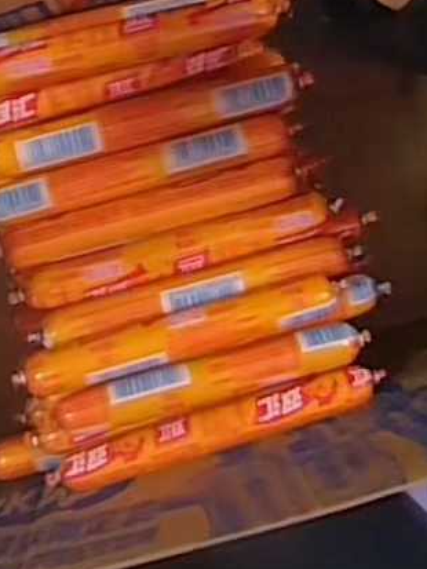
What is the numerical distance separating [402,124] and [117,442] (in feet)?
0.946

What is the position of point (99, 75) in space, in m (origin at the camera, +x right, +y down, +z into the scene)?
(-0.054, -0.099, 0.375)

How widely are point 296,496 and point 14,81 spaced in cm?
21.8

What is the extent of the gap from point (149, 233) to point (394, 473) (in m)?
0.151

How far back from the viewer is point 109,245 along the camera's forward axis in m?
0.386

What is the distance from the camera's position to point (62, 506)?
391 mm

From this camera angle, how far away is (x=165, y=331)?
0.377m

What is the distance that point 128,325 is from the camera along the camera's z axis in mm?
388

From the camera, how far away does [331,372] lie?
403 mm

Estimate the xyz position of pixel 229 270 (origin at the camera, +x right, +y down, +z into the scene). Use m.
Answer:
(0.008, -0.007, 0.396)

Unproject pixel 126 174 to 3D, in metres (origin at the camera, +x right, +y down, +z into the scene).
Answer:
(-0.042, -0.052, 0.381)

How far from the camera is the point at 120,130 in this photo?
378mm

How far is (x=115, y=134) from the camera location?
377mm

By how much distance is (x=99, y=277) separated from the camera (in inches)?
15.23

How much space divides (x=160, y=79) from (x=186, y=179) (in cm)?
5.0

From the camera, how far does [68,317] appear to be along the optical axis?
389 millimetres

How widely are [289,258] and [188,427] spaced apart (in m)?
0.095

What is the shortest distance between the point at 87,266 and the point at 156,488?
0.355ft

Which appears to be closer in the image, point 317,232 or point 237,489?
point 237,489
